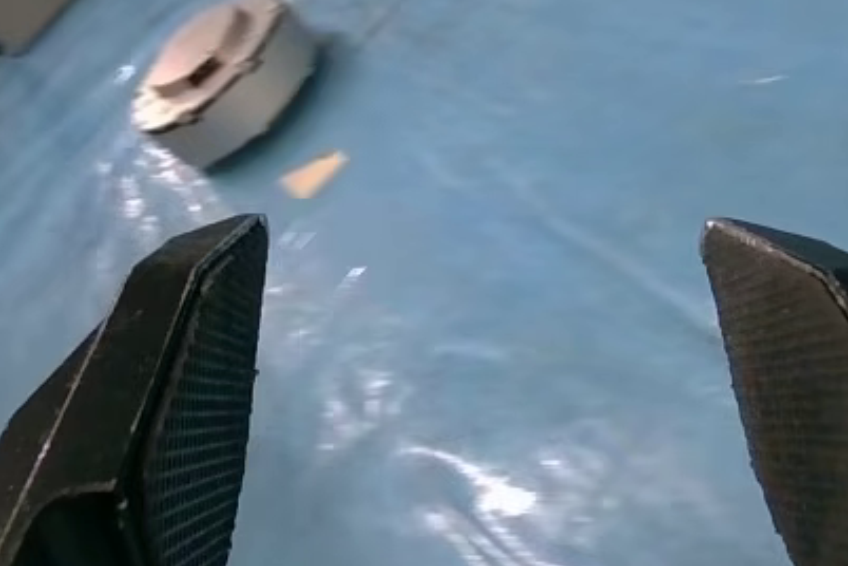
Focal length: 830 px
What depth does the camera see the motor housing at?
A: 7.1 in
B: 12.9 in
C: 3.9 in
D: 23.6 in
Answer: B
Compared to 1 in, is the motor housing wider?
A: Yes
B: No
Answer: A
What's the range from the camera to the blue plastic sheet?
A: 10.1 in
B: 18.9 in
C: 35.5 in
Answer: A
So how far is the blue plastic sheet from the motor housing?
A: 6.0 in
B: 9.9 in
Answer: A
